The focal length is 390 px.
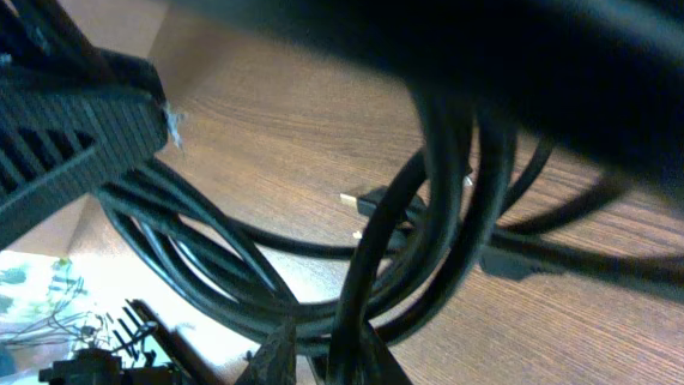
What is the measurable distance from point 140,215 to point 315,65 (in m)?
0.443

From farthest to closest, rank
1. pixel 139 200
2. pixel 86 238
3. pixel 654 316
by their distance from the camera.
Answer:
1. pixel 86 238
2. pixel 654 316
3. pixel 139 200

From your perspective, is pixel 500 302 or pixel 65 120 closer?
pixel 65 120

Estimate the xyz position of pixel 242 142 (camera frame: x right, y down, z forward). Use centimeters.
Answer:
(-14.5, -7.3, 56.0)

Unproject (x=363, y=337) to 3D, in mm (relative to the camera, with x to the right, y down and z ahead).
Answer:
(4, 30, 81)

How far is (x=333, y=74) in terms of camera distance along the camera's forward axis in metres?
0.488

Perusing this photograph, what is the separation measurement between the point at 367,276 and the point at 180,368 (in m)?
0.482

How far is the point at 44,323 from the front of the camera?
213.7 cm

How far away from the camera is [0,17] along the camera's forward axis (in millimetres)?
72

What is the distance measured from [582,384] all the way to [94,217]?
2.844 ft

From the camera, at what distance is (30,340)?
81.10 inches

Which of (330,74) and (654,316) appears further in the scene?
(330,74)

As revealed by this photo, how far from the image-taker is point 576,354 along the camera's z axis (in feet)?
0.888

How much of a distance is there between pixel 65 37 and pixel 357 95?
39.6 cm

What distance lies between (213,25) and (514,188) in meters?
0.623

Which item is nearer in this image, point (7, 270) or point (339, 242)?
point (339, 242)

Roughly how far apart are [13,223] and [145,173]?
0.104 feet

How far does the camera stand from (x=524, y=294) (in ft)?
0.981

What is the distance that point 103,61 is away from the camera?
8.4 centimetres

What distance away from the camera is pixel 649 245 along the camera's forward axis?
0.867 ft

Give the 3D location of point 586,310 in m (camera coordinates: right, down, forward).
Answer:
(0.170, 0.082, 0.274)

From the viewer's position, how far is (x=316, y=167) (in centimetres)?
46.1

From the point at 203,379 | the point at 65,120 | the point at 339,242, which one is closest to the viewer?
the point at 65,120
